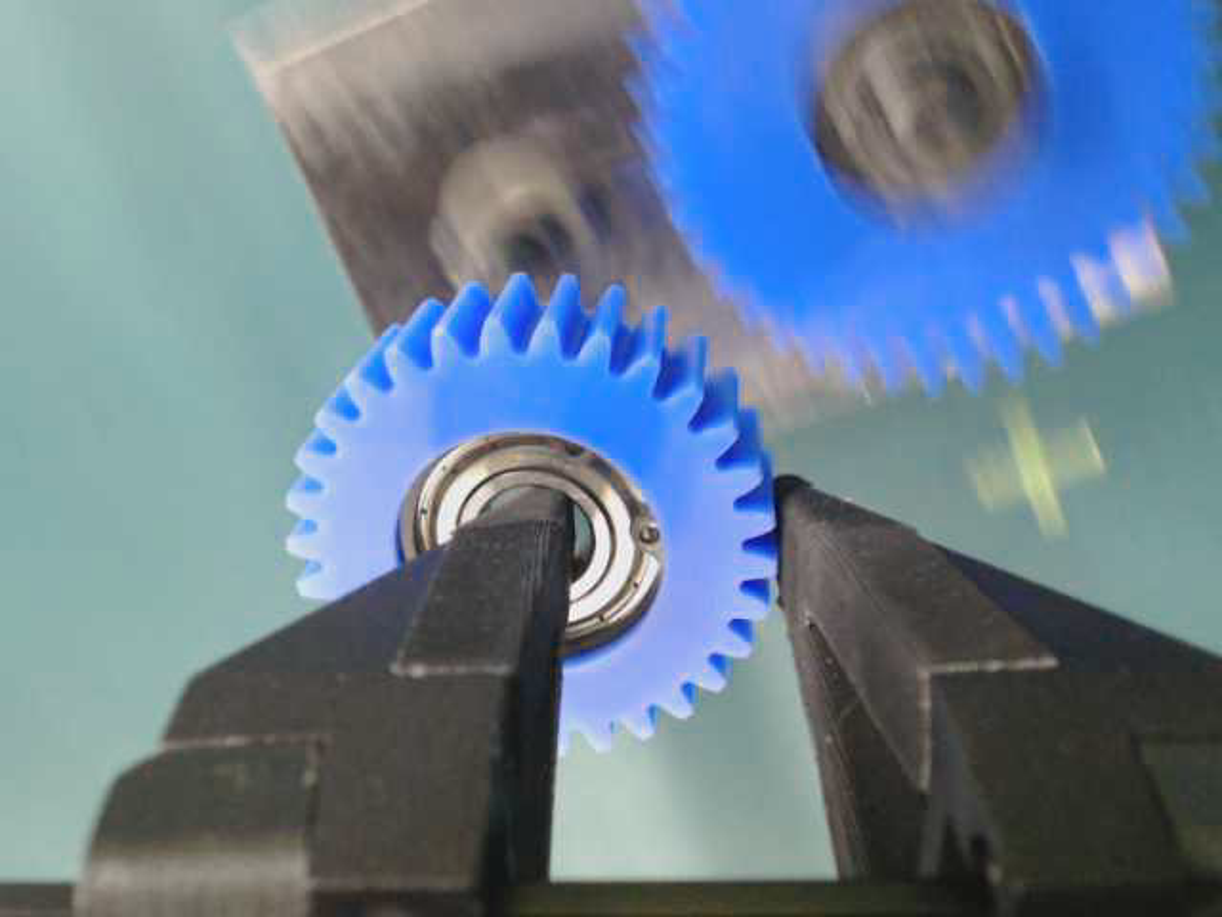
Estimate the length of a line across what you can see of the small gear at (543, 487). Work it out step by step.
Actual size ≈ 6.2 cm
Endpoints: (350, 374), (762, 616)
Size in pixels = √((762 - 350)² + (616 - 374)²) = 478 px
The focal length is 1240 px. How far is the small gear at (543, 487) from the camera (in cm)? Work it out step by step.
Distance from the camera = focal length · actual size / size in pixels = 1240 · 6.2 / 478 = 16.1 cm
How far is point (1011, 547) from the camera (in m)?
0.273
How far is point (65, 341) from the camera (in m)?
0.288
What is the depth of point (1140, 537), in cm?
26.9
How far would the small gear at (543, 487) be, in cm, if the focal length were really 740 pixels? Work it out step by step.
Distance from the camera = focal length · actual size / size in pixels = 740 · 6.2 / 478 = 9.6 cm
